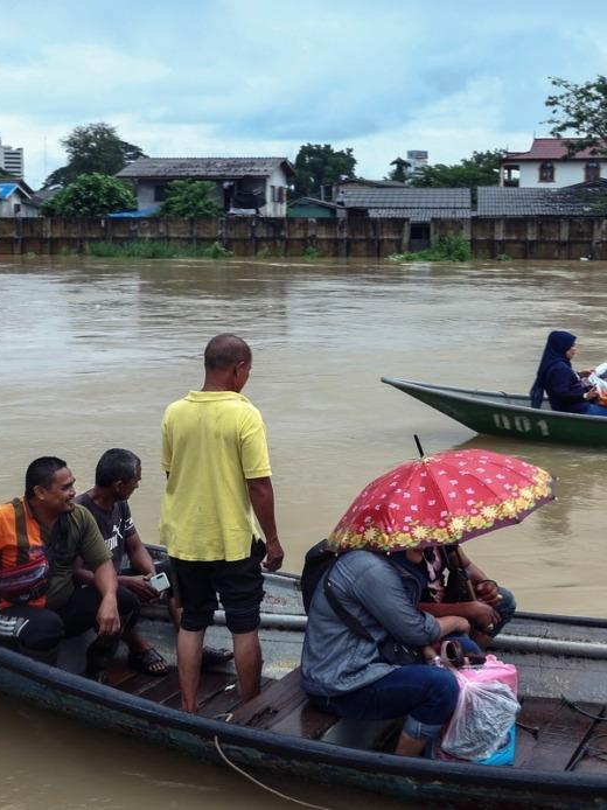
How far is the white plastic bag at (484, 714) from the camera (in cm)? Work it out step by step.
Edge pixels: (494, 680), (472, 762)
Real size ≈ 26.8 cm
Apparent size = √((494 − 472)² + (762 − 680)²) = 85 px
Focal length ≈ 1160 px
Depth = focal length × real size / apparent size = 1160 × 26.8 / 85 = 365.7 cm
